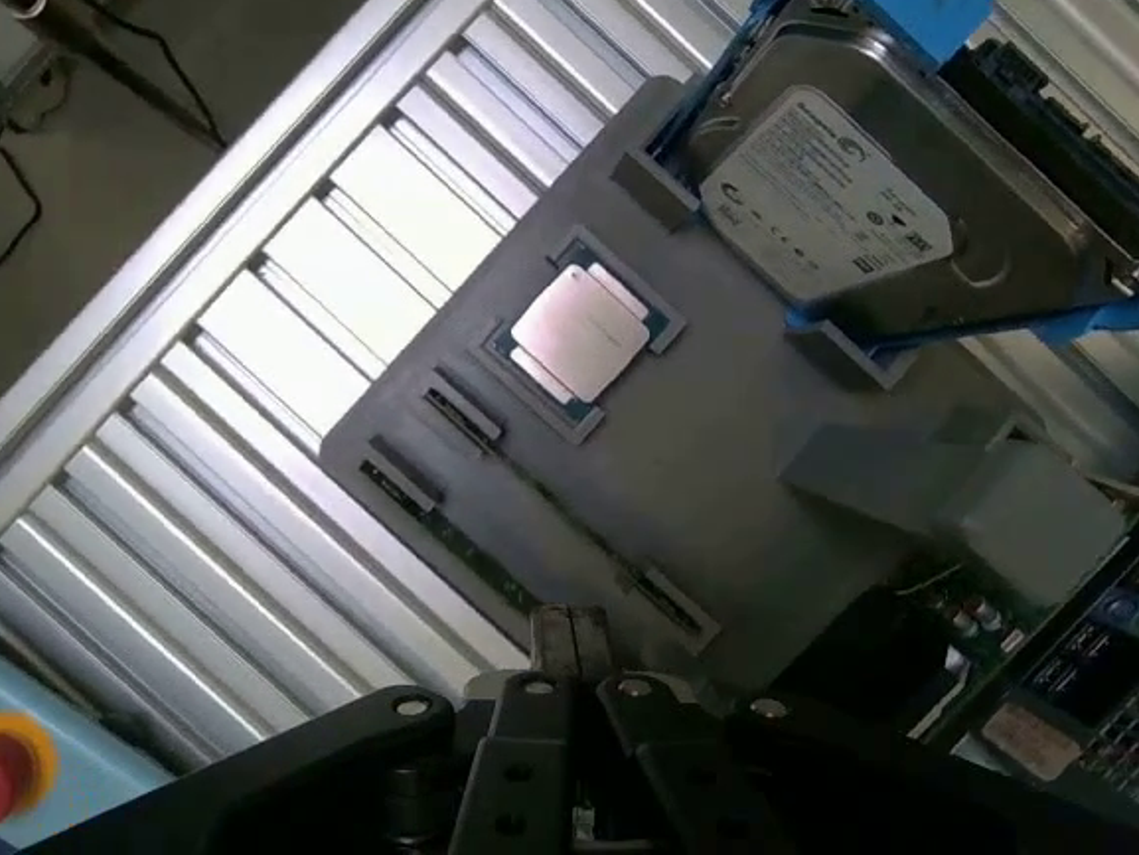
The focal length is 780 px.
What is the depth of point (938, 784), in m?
0.08
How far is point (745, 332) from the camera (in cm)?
30.8
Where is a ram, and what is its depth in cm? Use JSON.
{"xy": [472, 544], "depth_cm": 30.5}
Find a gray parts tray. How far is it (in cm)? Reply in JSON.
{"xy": [731, 498], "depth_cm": 30.9}
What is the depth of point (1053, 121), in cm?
16.0
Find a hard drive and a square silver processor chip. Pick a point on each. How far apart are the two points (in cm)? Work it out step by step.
Hard drive: at (828, 206), depth ~ 22.5 cm
Square silver processor chip: at (577, 332), depth ~ 29.4 cm
Gap in the image plane ~ 7.4 cm
Depth gap = 29.4 - 22.5 = 6.9 cm
Straight-line distance = sqrt(gap in the image plane**2 + depth gap**2) = sqrt(7.4**2 + 6.9**2) = 10.1 cm
